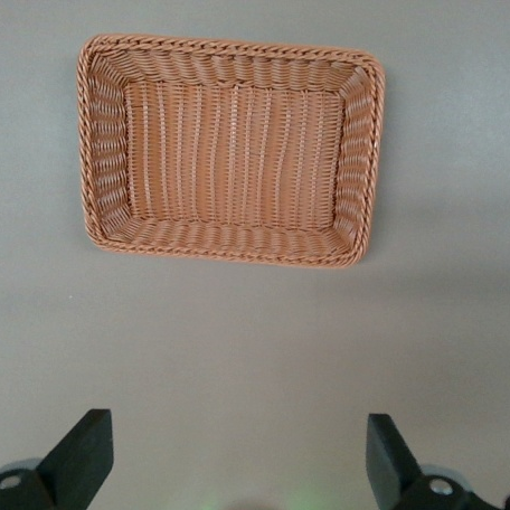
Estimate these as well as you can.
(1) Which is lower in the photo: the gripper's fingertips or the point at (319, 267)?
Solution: The gripper's fingertips.
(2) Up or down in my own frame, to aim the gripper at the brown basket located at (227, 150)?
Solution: Up.
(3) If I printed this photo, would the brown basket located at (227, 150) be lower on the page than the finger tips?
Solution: No.
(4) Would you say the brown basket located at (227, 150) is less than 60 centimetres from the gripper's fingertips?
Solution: Yes.
